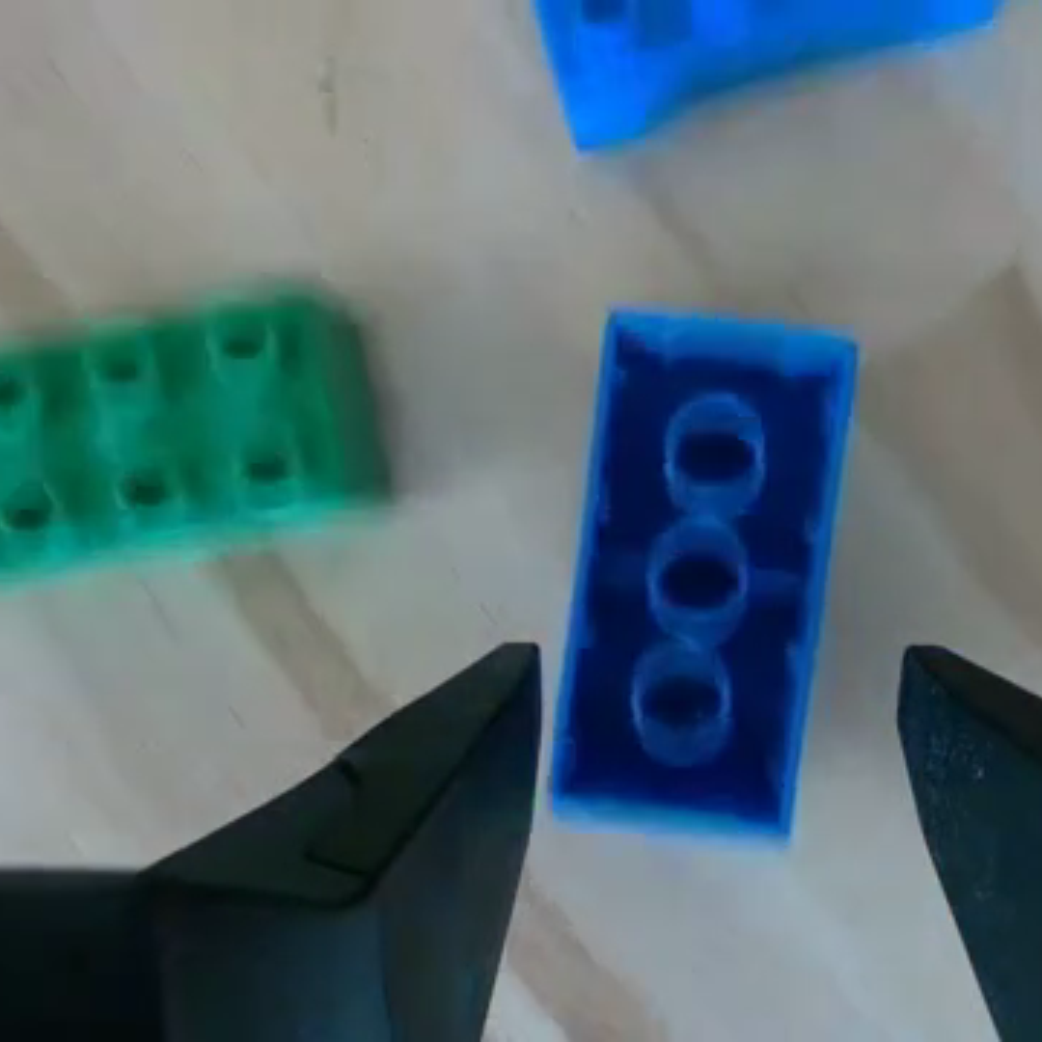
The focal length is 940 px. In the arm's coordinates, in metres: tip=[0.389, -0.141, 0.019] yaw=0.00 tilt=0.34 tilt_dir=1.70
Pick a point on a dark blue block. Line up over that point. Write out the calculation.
Dark blue block: at (701, 615)
Going straight down, the gripper lands at: (736, 682)
Error right in the picture ≈ -0.004 m
Error up in the picture ≈ 0.008 m
Picture right, in the arm's axes = (cos(yaw), sin(yaw)) = (cos(0.00), sin(0.00)) = (1.000, 0.000)
Picture up, in the arm's axes = (-sin(yaw), cos(yaw)) = (0.000, 1.000)
Move = error right · picture right + error up · picture up = -0.004 · (1.000, 0.000) + 0.008 · (0.000, 1.000) = (-0.004, 0.008) m
New position = tip + move = (0.389, -0.141) + (-0.004, 0.008) = (0.385, -0.133) m
Length of the move = √((-0.004)² + 0.008²) = 0.009 m
Lined up before moving (within 0.02 m)? 0.009 < 0.02, so yes
